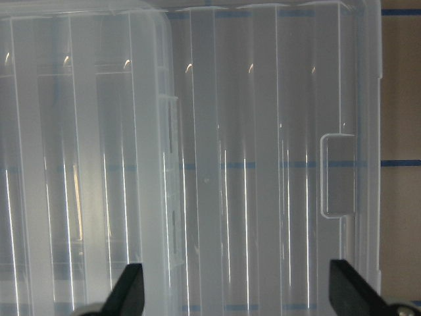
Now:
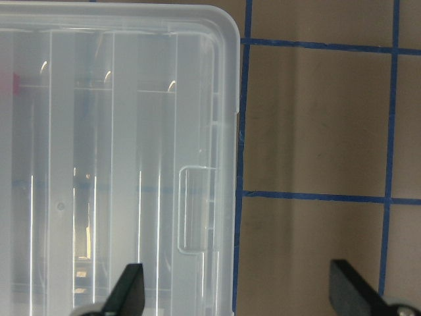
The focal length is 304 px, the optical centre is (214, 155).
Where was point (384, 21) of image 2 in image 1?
out of view
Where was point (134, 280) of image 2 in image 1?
on the gripper
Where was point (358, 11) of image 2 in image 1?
out of view
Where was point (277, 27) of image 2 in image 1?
out of view
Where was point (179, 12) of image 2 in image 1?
out of view
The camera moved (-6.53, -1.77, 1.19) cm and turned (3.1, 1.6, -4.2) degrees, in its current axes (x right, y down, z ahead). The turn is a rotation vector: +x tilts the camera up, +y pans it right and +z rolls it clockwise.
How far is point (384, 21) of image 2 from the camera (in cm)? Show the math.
Same point in image 1: out of view, so can't triangulate
Depth by eye ≈ 47.9 cm
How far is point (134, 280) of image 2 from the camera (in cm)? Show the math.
Same point in image 1: it moves with the camera, so can't triangulate
Depth by eye ≈ 12.9 cm
